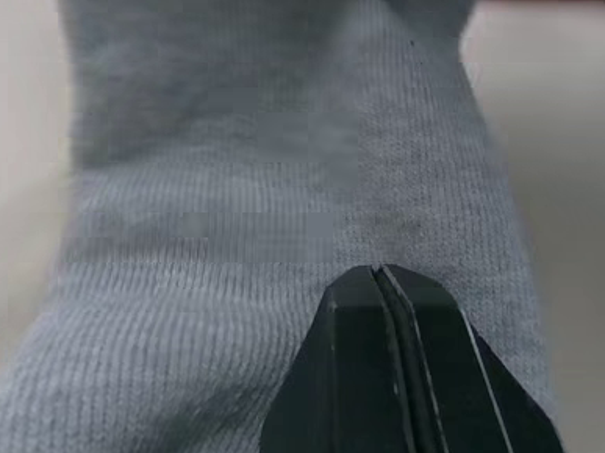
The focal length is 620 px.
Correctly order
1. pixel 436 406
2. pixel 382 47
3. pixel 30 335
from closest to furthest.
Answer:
pixel 436 406 → pixel 30 335 → pixel 382 47

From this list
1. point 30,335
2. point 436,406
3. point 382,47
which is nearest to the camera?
point 436,406

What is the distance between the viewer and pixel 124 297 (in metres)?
0.090

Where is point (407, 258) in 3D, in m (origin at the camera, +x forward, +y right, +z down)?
(0.101, 0.017, 0.005)

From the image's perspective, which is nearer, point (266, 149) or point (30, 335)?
point (30, 335)

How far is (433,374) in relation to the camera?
0.065 m

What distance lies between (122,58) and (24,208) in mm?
35

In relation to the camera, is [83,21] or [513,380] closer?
[513,380]

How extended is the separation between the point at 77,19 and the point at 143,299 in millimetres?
65

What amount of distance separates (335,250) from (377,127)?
0.025 meters

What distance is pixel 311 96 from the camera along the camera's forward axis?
0.403ft

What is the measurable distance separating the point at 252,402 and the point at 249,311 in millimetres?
16

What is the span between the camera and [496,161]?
0.367 feet

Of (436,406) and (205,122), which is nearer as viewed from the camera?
(436,406)

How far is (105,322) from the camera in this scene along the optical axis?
8.4cm

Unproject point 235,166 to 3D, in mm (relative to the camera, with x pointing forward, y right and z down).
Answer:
(116, -13, -11)

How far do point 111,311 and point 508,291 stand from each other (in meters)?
0.062

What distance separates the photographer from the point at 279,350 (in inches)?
3.47

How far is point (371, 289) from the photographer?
79 mm

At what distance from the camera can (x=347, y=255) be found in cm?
10.6

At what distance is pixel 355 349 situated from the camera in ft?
0.223

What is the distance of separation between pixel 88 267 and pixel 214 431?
36 millimetres

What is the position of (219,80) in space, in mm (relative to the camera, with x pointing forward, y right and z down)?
(122, -16, -29)
